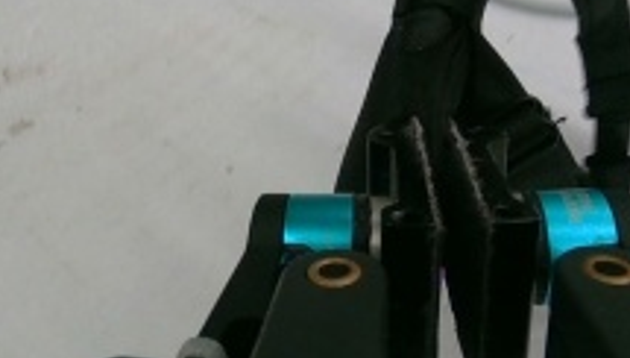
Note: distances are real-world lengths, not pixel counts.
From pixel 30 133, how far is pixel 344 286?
0.200m

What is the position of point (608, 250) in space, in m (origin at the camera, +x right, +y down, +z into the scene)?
(0.033, 0.008, 0.070)

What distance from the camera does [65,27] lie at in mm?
276

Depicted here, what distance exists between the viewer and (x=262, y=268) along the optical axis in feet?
0.271

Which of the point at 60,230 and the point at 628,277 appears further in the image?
the point at 60,230

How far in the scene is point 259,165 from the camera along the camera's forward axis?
0.708 ft

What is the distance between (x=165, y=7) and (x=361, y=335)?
0.801 feet

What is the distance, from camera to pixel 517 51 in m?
0.237

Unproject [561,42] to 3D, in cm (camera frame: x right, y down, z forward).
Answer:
(9.6, -5.3, 23.8)

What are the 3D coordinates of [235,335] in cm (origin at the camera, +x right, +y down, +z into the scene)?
(-0.9, 1.8, 7.5)

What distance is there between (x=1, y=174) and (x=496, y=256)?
0.196m

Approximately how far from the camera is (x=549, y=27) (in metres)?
0.243

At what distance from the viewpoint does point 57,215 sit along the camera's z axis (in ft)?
0.695

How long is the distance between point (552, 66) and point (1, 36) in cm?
22.6

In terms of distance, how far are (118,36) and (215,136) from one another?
3.01 inches

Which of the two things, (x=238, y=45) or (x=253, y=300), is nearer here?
(x=253, y=300)

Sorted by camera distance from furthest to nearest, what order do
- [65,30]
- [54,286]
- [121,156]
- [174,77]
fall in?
[65,30] > [174,77] > [121,156] > [54,286]

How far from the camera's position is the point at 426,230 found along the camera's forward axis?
0.080m

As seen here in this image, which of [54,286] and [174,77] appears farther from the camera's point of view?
[174,77]

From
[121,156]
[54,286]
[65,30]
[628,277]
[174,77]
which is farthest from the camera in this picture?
[65,30]

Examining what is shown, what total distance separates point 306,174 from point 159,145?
0.054 meters

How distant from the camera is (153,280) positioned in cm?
19.3

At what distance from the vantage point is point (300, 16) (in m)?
0.265
